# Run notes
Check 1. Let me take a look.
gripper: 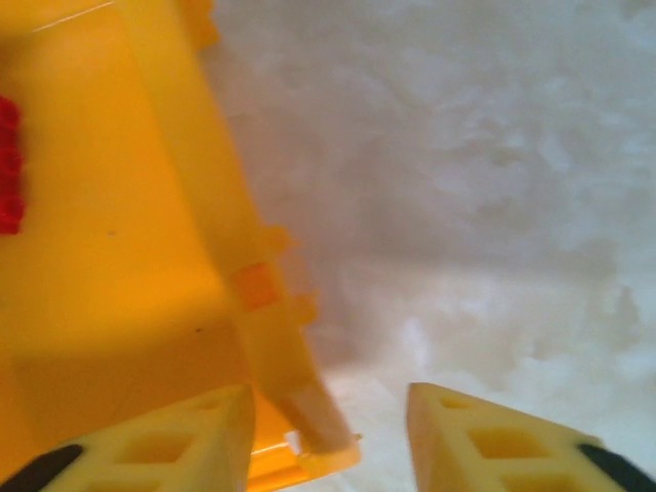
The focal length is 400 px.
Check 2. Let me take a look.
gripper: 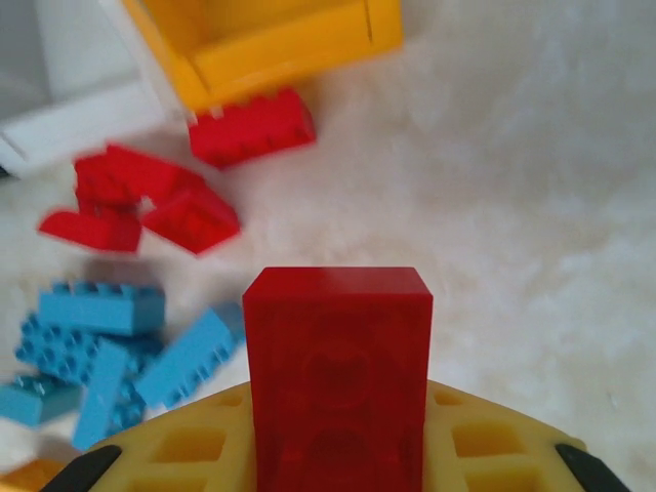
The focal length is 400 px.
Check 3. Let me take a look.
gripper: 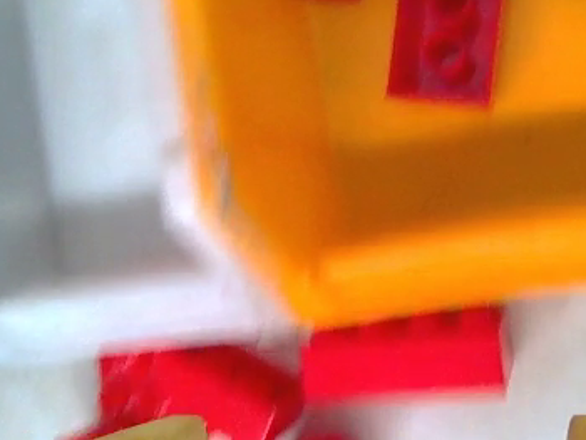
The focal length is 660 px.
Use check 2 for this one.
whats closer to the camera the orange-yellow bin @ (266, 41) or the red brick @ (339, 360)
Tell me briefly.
That would be the red brick.
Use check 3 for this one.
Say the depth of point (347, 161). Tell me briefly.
Around 23.0 centimetres.
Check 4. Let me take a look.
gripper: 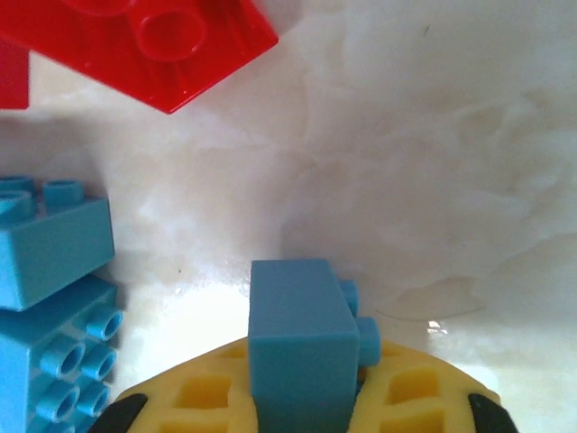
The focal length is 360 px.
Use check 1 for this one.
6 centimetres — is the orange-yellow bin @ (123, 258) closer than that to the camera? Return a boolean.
False
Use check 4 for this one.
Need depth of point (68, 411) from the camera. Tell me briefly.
I'd estimate 9.8 centimetres.
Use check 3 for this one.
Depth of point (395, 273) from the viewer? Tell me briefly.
18.6 centimetres from the camera.
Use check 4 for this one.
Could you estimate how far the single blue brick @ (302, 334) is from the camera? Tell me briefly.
Close to 6.1 centimetres.
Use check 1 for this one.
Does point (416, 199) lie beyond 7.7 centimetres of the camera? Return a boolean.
True
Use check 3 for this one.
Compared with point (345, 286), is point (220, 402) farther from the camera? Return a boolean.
True
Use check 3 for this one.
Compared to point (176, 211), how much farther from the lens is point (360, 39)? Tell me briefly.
Approximately 5.6 centimetres.
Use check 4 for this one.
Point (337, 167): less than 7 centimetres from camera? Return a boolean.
False
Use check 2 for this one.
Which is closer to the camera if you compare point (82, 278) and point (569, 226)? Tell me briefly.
That's point (569, 226).
